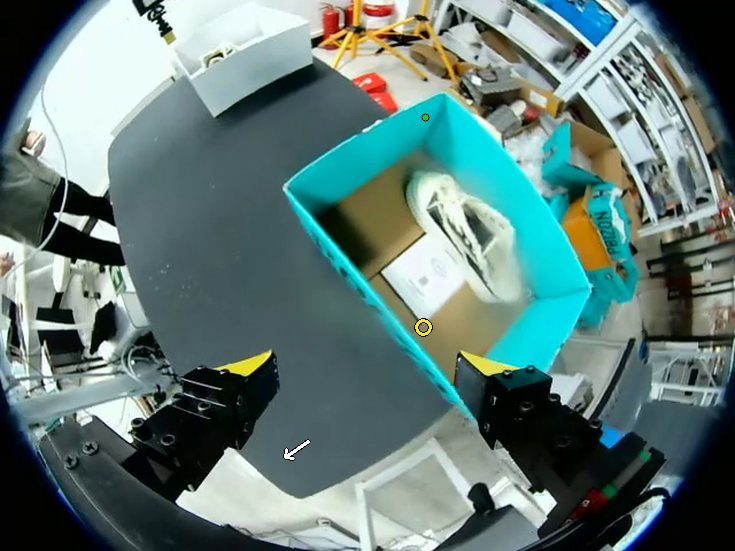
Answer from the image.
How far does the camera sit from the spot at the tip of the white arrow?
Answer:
34.4 cm
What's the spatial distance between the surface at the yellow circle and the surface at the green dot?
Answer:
34.7 cm
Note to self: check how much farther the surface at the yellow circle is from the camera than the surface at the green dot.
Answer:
7.3 cm
